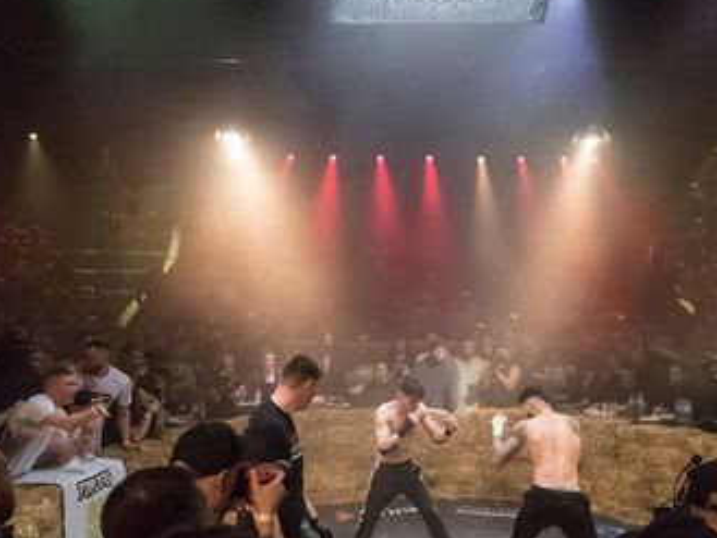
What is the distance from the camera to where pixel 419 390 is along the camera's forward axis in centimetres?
635

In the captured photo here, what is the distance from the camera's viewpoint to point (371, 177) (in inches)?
799

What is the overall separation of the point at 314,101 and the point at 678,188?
840cm

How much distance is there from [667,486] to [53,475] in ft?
20.6

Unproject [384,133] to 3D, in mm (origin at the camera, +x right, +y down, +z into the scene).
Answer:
(661, -3192, 20011)

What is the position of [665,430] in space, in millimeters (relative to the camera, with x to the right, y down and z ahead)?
(3439, 1805, 9022)

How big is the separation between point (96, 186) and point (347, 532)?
900 cm

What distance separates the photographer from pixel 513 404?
39.9ft

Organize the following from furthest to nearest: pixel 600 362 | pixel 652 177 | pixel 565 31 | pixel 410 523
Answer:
pixel 652 177, pixel 565 31, pixel 600 362, pixel 410 523

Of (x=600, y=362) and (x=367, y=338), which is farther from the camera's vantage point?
(x=367, y=338)

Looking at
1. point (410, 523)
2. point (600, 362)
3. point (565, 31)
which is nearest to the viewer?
point (410, 523)

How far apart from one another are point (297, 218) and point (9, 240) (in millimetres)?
6576

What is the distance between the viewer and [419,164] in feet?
66.4

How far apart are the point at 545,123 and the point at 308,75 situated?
552 centimetres

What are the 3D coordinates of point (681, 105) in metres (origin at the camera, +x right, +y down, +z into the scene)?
(6.98, -3.54, 17.58)

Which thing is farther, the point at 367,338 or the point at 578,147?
the point at 578,147

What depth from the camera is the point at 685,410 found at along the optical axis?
32.1 feet

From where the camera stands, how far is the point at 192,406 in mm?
10590

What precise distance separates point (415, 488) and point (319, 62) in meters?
12.2

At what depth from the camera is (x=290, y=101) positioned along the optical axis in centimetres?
1841

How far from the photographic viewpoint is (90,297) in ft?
51.5

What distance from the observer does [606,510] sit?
9.32m

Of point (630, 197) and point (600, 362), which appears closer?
point (600, 362)
